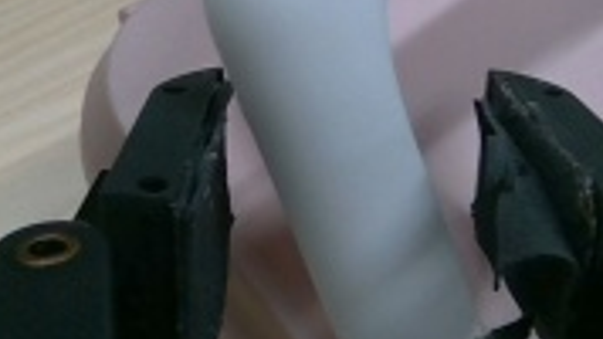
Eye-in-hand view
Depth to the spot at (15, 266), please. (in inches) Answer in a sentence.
The depth of the spot at (15, 266) is 2.7 inches.
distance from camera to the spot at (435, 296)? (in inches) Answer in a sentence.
The image puts the spot at (435, 296) at a depth of 3.6 inches.
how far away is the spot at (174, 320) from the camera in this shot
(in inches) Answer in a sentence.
The spot at (174, 320) sits 3.1 inches from the camera.
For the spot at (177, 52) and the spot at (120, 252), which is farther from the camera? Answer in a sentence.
Between the spot at (177, 52) and the spot at (120, 252), the one lying at greater depth is the spot at (177, 52).
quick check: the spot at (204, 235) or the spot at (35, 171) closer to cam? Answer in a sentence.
In this photo, of the spot at (204, 235) and the spot at (35, 171), the one closer to the camera is the spot at (204, 235).
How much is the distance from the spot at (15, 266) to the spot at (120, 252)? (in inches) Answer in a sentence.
The estimated distance from the spot at (120, 252) to the spot at (15, 266) is 0.4 inches.
